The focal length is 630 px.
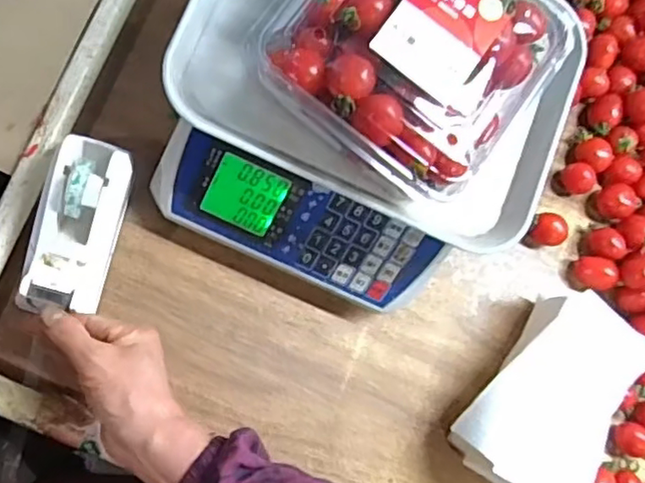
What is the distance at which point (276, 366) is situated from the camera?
524 mm

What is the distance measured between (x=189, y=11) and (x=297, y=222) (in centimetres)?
17.4

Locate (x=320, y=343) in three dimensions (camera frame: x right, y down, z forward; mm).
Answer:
(-4, 88, 540)

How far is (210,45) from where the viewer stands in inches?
17.63

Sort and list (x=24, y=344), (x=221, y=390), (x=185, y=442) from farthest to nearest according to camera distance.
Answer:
(x=221, y=390)
(x=24, y=344)
(x=185, y=442)

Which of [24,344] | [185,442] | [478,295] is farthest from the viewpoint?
[478,295]

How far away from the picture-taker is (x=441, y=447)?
0.561m

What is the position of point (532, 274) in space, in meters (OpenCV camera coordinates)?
(0.187, 0.032, 0.623)

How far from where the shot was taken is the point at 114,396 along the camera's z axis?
1.220 feet

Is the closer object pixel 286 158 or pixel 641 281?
pixel 286 158

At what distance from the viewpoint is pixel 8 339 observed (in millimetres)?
451

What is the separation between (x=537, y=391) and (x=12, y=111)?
0.482 meters

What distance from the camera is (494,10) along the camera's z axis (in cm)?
43.2

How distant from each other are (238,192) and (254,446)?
19.2 cm

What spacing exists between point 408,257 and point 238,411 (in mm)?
186

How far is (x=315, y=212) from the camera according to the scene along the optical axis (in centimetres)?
49.2

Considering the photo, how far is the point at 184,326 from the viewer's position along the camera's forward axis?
1.662ft

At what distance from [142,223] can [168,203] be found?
0.040 metres

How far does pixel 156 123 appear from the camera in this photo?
546mm

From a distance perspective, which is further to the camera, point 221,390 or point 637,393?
point 637,393

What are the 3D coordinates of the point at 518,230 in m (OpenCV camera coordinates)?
(0.136, -0.006, 0.487)

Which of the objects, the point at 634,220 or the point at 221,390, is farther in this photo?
the point at 634,220

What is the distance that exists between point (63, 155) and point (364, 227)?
0.235m
